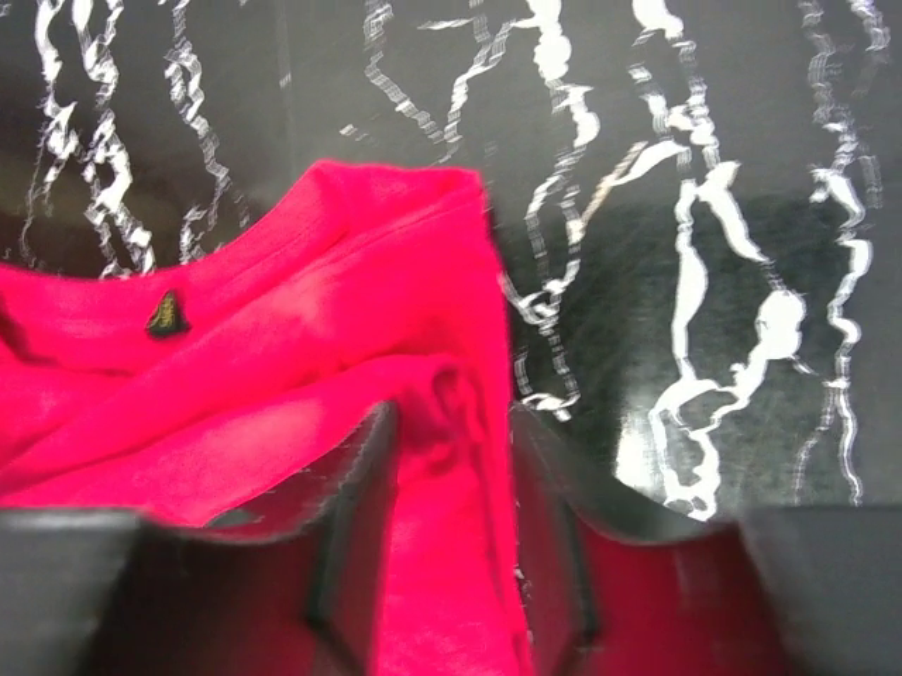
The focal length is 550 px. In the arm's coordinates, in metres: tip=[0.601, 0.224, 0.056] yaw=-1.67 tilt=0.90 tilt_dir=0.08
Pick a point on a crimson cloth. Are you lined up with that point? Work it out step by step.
Crimson cloth: at (358, 299)
Where the gripper would land if lowered vertically: (466, 407)
Gap right in the image ≈ -0.036 m
Gap up in the image ≈ 0.034 m
Image right, in the arm's axes = (cos(yaw), sin(yaw)) = (cos(-1.67), sin(-1.67)) = (-0.099, -0.995)
Image up, in the arm's axes = (-sin(yaw), cos(yaw)) = (0.995, -0.099)
Move = gap right · image right + gap up · image up = -0.036 · (-0.099, -0.995) + 0.034 · (0.995, -0.099) = (0.037, 0.032) m
Target = tip + move = (0.601, 0.224) + (0.037, 0.032) = (0.638, 0.256) m
Length of the move = √(0.037² + 0.032²) = 0.049 m
Lined up (within 0.02 m)? 0.049 ≥ 0.02, so no
